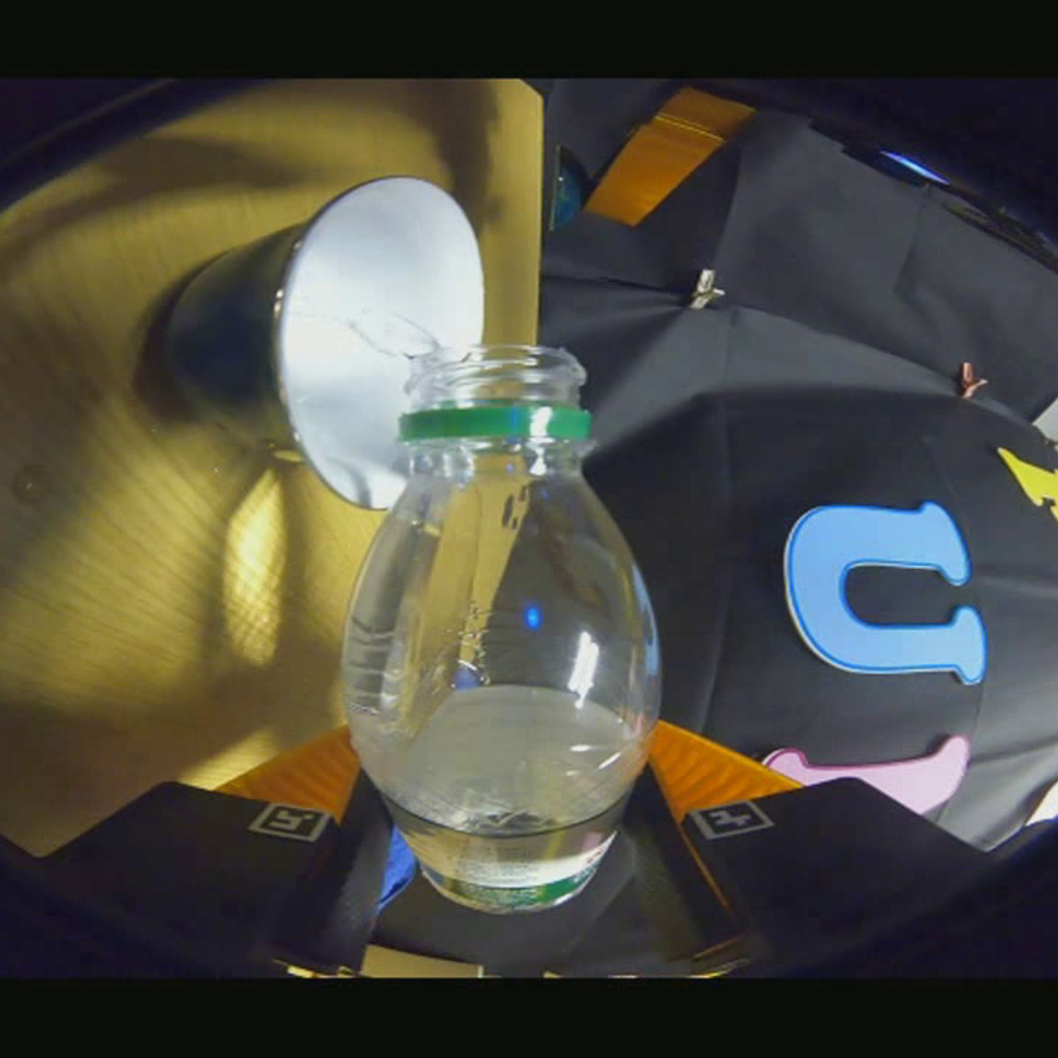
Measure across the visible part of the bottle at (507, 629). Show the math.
True size ≈ 6.4 cm
Opposite edges: (347, 629), (656, 629)
Size in the image = 656 - 347 = 309 px
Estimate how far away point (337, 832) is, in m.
0.069
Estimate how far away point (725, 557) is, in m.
0.519
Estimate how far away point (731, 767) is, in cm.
9.2
